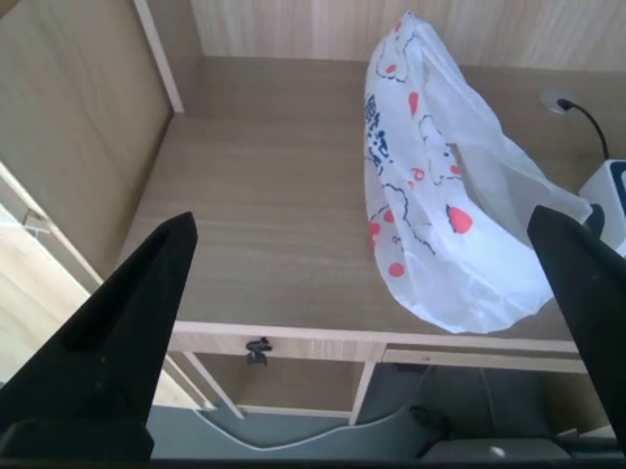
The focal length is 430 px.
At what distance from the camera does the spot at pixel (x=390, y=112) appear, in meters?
0.474
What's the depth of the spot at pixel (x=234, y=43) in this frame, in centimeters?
70.6
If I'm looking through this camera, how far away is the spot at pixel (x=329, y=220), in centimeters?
53.0
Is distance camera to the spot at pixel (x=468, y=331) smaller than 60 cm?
Yes
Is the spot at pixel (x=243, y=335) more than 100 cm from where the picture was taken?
No
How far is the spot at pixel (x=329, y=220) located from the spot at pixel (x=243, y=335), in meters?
0.170
